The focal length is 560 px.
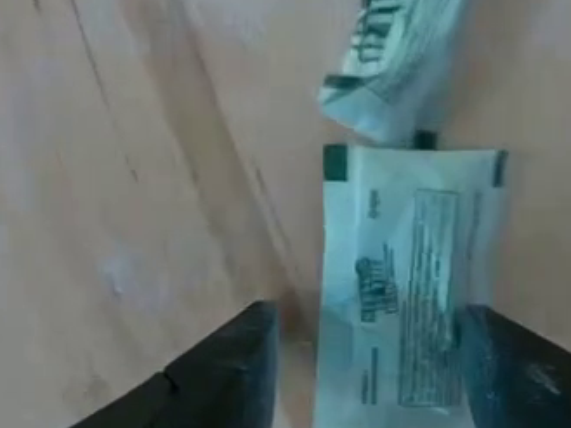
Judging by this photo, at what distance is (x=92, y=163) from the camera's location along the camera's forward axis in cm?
10.9

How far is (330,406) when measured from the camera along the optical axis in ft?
0.350

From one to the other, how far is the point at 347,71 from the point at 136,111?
40 mm

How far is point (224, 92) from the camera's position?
0.107 m

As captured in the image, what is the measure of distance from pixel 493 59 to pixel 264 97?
0.044 meters

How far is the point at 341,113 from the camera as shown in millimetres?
100

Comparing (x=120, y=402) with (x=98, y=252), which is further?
(x=98, y=252)

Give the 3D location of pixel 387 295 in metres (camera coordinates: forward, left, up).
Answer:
(0.105, -0.019, -0.015)

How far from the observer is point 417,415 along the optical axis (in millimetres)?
106

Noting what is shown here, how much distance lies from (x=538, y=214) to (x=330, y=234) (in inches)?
1.59

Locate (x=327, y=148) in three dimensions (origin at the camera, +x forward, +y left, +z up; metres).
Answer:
(0.105, -0.008, 0.012)

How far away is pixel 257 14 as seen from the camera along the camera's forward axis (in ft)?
0.347

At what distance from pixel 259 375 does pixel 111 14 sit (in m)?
0.071

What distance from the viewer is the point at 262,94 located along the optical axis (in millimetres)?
106

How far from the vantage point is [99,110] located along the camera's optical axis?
0.354 feet

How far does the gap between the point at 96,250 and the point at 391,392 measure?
0.062 m

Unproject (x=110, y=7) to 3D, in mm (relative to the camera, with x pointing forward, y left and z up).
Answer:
(107, 32, 38)

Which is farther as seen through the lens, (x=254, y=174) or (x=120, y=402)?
(x=254, y=174)

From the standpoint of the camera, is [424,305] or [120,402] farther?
[424,305]

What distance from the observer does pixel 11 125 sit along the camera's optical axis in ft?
0.357
